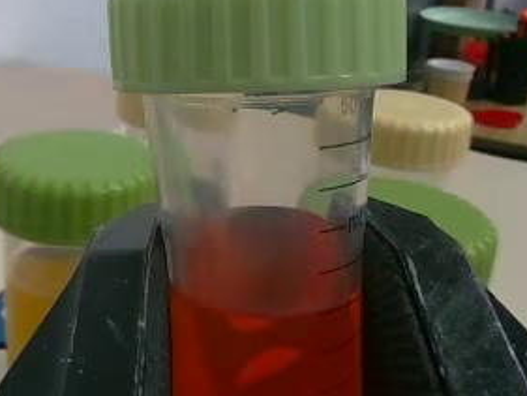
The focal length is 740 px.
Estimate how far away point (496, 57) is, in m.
1.13
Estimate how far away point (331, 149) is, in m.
0.08
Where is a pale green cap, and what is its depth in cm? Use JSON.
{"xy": [252, 30], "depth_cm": 7.0}
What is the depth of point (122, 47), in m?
0.08
